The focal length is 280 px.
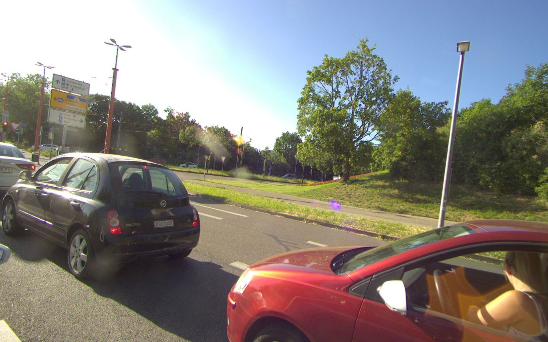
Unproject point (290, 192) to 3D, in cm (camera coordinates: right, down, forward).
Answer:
(140, 120, 2489)

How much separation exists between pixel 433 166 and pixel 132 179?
770 inches

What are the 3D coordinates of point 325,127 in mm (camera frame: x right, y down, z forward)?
(4251, -4157, 23720)

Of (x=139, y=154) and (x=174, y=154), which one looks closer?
(x=139, y=154)

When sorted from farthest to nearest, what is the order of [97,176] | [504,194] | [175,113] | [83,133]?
[175,113]
[83,133]
[504,194]
[97,176]

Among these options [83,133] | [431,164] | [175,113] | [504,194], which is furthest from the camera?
[175,113]

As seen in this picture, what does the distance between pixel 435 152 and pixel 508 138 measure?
4064 mm

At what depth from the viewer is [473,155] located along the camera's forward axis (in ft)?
60.1

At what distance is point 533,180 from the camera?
52.0 ft

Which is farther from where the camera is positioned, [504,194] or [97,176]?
[504,194]

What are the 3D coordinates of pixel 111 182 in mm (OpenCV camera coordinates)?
(-2056, 50, 3535)

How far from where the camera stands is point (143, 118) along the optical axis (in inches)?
2596

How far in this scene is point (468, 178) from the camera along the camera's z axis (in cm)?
1797

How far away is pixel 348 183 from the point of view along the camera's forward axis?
24.1 m

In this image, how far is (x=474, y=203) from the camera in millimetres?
16039

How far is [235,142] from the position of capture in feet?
255

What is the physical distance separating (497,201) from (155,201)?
1861 cm

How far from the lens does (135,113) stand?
65.1 m

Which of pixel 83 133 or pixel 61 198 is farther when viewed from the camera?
pixel 83 133

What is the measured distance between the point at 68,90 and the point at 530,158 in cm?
2999

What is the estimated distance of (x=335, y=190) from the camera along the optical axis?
22919 millimetres

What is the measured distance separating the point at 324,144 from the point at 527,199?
1190 centimetres

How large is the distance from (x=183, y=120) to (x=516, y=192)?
71.2 meters
